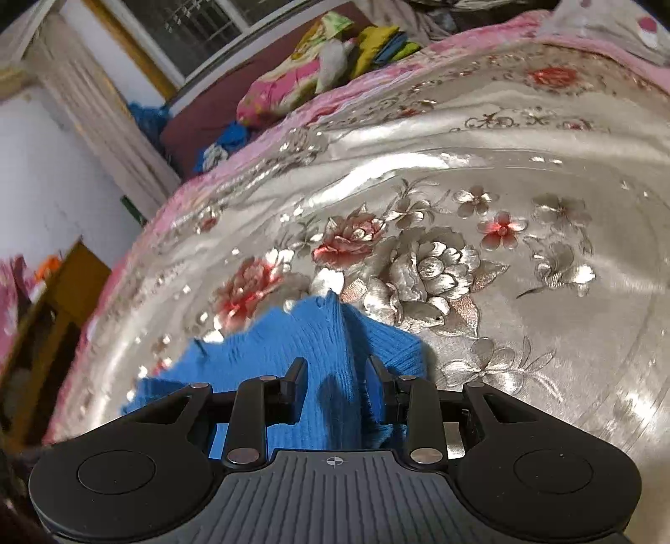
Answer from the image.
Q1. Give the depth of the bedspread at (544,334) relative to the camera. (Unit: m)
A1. 0.150 m

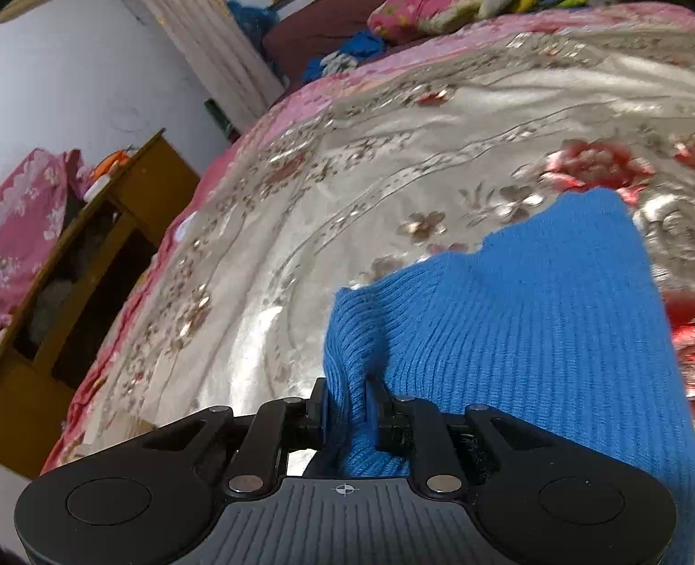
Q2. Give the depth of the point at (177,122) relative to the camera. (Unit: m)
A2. 1.747 m

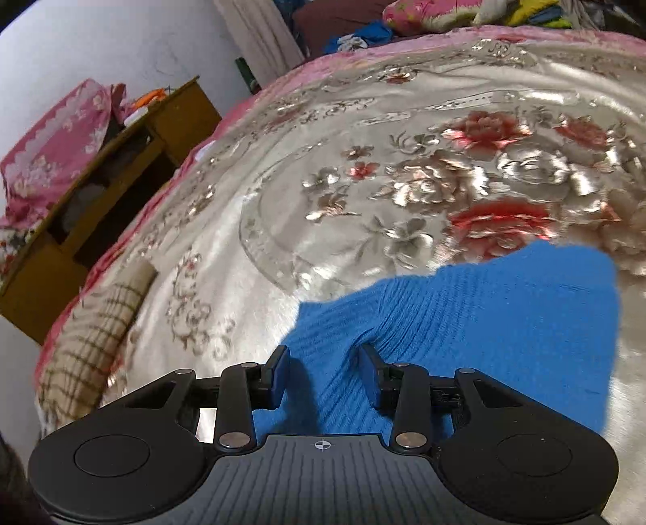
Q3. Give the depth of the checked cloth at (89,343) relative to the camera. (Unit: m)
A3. 0.306 m

